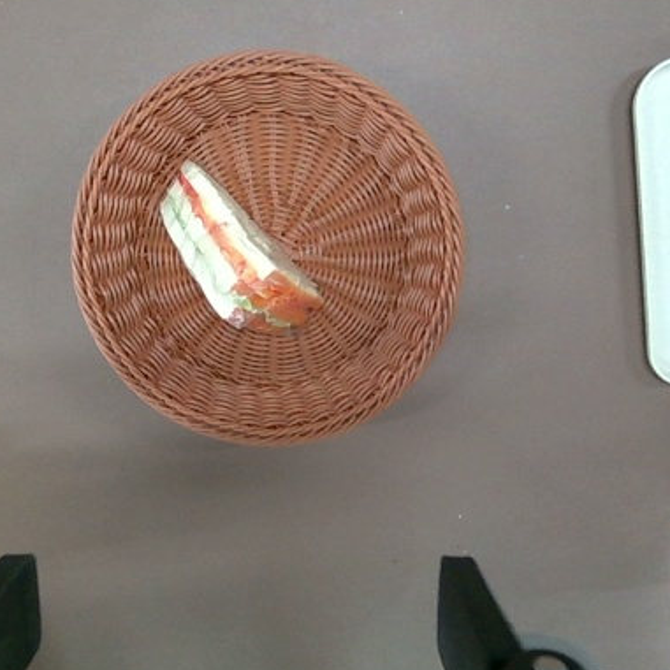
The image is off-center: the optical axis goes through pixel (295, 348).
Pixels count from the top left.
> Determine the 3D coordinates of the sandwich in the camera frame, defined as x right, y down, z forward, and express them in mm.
[-40, -64, 454]
